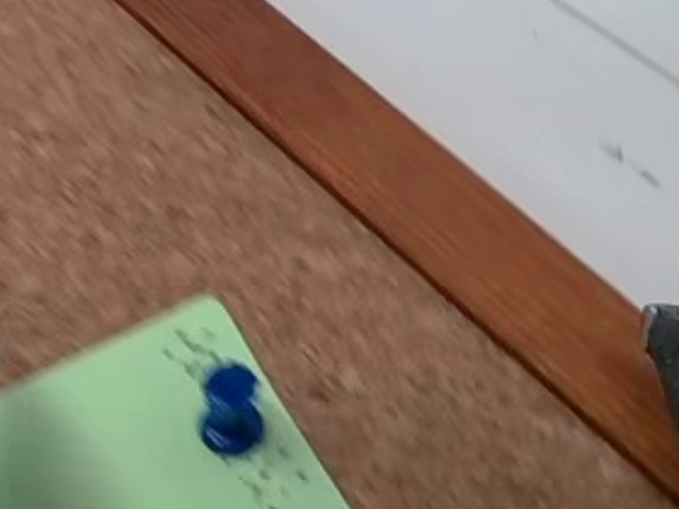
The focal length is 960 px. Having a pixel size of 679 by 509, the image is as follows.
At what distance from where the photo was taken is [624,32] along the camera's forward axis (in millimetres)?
181

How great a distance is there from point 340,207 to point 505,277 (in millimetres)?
24

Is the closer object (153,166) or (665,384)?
(665,384)

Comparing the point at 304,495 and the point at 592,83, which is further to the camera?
the point at 592,83

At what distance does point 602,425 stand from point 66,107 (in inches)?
3.36

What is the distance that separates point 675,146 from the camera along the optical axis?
0.167 meters

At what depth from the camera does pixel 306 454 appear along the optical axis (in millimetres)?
114

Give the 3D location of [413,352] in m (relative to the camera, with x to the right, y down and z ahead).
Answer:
(0.009, 0.013, 0.125)

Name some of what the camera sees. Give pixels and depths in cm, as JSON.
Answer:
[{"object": "blue pin", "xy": [231, 410], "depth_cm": 11.3}]

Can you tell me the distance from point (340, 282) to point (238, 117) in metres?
0.031

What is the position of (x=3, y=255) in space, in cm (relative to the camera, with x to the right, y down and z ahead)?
(-4.4, 0.0, 12.1)

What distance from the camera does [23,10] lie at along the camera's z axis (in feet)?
0.475

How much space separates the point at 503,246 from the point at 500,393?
2.2cm

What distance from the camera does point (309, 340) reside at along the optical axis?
123mm

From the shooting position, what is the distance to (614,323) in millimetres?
131

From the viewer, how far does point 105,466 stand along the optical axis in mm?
108

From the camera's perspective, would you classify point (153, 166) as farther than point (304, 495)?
Yes

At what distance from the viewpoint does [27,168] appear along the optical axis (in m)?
0.129
